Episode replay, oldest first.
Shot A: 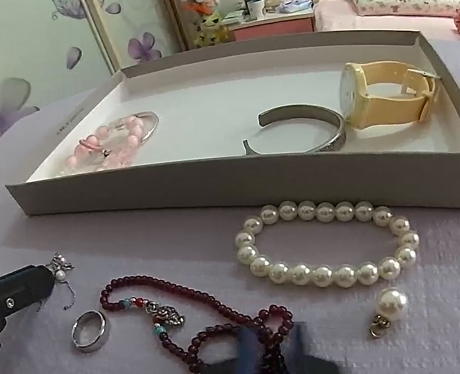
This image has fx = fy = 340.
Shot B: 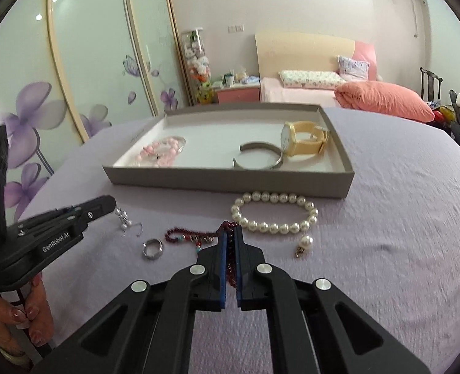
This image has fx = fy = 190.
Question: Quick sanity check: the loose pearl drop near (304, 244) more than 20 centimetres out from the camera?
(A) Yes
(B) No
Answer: (B) No

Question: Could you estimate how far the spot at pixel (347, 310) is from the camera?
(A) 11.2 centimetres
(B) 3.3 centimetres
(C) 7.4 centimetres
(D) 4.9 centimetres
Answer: (D) 4.9 centimetres

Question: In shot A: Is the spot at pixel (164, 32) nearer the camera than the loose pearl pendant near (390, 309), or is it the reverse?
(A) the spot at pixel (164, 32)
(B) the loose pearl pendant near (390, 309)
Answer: (B) the loose pearl pendant near (390, 309)

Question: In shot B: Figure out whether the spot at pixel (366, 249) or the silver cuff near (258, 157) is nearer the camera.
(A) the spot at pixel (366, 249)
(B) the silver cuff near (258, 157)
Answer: (A) the spot at pixel (366, 249)

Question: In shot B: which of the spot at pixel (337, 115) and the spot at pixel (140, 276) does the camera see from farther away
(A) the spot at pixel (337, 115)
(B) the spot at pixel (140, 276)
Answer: (A) the spot at pixel (337, 115)

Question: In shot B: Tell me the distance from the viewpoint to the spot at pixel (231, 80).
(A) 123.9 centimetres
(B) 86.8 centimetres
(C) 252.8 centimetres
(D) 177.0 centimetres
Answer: (D) 177.0 centimetres

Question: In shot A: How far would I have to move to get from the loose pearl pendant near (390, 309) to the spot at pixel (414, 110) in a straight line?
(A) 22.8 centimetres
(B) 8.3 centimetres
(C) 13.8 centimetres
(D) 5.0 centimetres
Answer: (C) 13.8 centimetres

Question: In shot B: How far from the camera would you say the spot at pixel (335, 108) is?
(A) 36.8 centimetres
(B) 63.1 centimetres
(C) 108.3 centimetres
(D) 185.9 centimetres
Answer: (A) 36.8 centimetres

